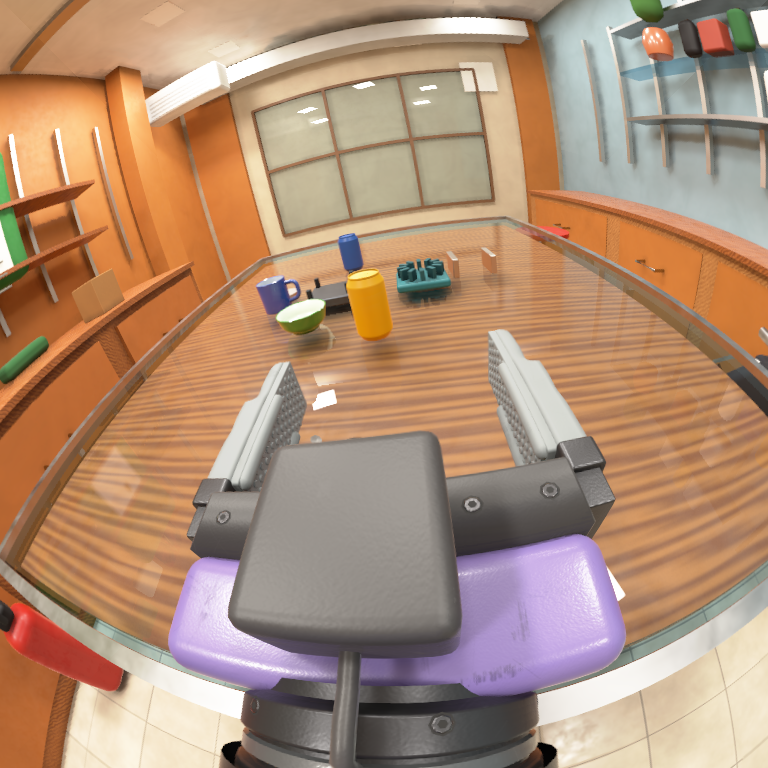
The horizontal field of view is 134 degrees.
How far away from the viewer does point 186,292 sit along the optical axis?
1962mm

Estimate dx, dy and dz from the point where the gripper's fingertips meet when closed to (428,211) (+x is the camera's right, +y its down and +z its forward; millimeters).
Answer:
(526, -2046, 3347)

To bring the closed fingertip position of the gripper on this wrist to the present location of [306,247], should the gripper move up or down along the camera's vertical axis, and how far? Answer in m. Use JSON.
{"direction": "up", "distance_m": 0.718}

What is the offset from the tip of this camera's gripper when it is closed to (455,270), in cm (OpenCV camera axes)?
(17.7, -28.0, 62.1)

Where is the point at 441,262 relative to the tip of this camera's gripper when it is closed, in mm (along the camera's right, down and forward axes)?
(139, -294, 605)

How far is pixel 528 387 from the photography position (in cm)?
10.6

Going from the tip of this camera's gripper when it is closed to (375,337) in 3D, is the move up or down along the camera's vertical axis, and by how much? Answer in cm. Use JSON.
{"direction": "up", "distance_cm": 7.5}

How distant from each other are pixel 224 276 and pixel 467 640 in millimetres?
4711

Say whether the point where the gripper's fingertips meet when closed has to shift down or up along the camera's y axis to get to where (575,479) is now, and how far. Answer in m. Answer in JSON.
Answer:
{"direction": "down", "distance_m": 0.028}

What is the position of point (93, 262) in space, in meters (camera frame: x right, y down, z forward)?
(-2.304, -0.964, 1.743)

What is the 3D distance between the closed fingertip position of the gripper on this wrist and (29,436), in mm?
1552

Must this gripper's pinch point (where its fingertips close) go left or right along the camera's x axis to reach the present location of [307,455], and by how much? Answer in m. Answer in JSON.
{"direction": "left", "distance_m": 0.017}

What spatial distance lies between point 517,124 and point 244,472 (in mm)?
4391

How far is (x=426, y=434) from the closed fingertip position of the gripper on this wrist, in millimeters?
104

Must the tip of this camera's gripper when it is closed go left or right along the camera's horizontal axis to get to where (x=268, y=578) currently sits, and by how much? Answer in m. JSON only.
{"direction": "left", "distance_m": 0.019}

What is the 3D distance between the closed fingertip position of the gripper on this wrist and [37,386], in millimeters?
1616

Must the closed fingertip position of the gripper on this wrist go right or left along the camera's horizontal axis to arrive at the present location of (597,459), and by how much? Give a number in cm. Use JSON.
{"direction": "right", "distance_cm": 5.5}

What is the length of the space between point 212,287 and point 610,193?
4.667 meters

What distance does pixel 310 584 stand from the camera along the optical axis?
0.118 ft

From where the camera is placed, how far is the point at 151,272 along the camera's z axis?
2.526 metres
